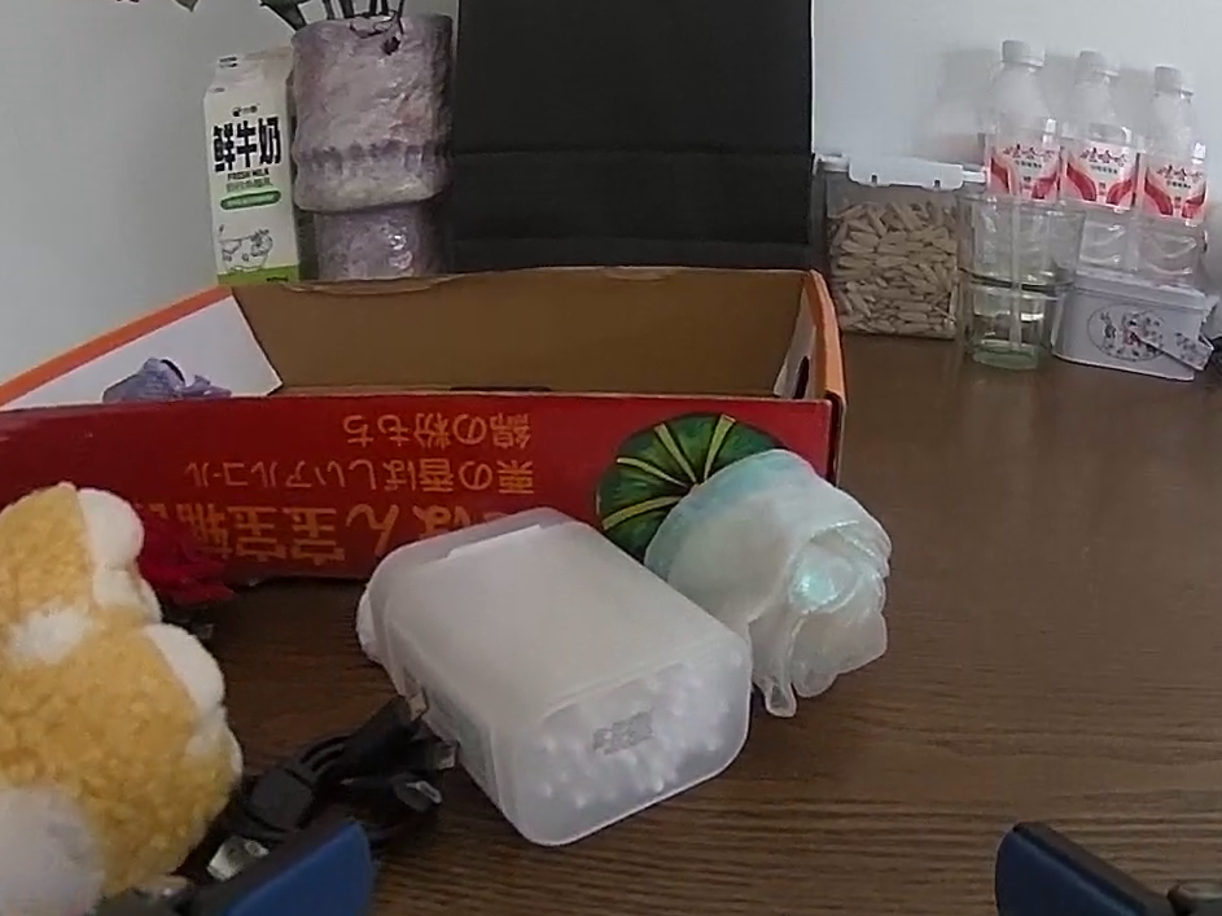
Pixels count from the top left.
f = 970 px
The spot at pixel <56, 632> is 6.2cm above the tabletop.
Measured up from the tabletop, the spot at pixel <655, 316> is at 4.7cm.
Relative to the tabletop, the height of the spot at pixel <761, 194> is 9.7cm.
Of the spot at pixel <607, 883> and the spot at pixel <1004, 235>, the spot at pixel <607, 883> is lower.
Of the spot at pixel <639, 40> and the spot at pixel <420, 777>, the spot at pixel <420, 777> is lower.
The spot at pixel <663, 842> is 0.0cm above the tabletop.
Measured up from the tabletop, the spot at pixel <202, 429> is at 6.3cm.
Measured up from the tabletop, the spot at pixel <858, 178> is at 11.2cm.
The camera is 15.2cm above the tabletop.
